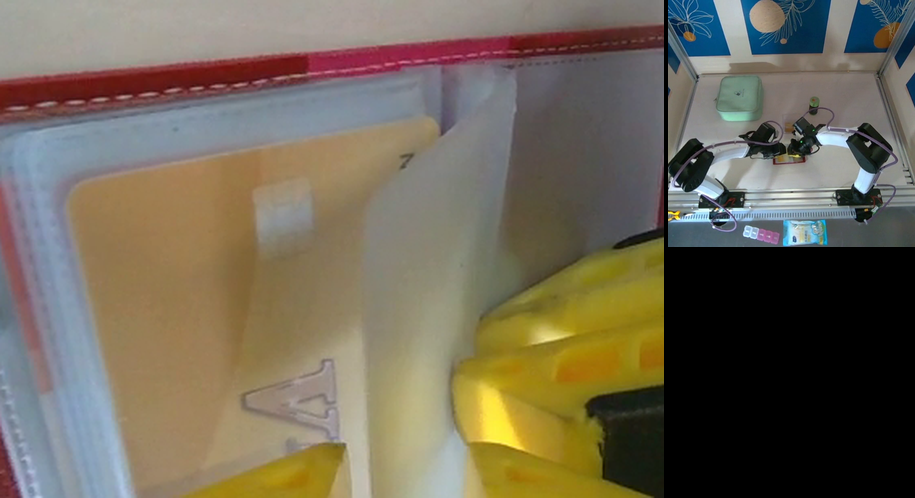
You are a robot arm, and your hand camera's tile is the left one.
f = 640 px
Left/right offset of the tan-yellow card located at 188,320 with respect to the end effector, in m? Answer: left 0.031
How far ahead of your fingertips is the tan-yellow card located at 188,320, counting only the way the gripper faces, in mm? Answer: 6
